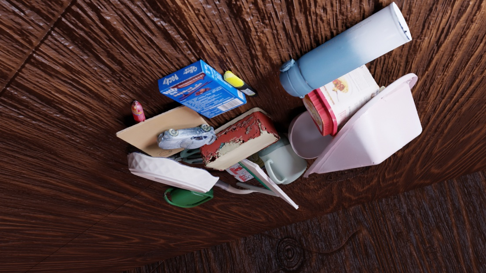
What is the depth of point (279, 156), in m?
0.928
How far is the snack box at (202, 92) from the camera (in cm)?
70.4
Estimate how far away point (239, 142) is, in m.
0.854
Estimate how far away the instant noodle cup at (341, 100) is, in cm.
77.8
